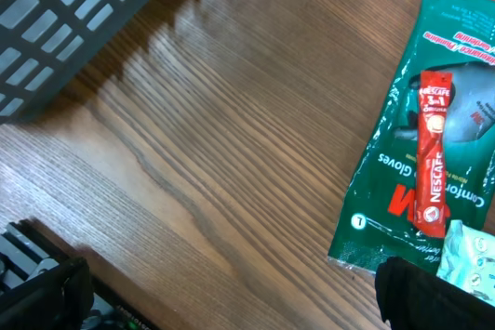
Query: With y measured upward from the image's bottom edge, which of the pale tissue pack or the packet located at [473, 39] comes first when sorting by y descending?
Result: the packet
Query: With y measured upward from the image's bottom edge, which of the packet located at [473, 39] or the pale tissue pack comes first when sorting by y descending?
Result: the packet
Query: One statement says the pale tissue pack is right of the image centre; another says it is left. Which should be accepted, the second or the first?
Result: the first
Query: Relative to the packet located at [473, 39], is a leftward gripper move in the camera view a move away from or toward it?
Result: away from
